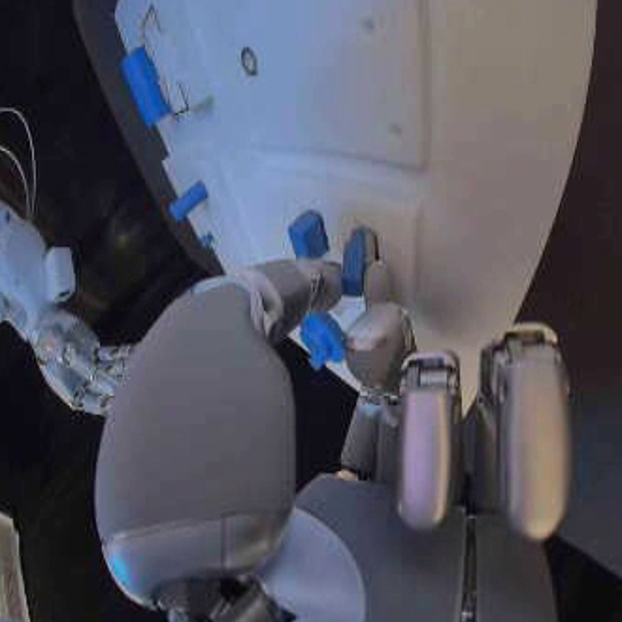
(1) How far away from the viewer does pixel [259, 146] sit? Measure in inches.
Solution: 5.7
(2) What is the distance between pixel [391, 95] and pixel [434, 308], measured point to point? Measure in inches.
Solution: 3.2
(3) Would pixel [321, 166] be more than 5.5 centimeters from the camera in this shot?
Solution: Yes.
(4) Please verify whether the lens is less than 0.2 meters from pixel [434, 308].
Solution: Yes.
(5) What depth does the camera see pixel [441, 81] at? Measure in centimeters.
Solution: 6.3
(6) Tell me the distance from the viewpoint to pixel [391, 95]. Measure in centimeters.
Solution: 7.5
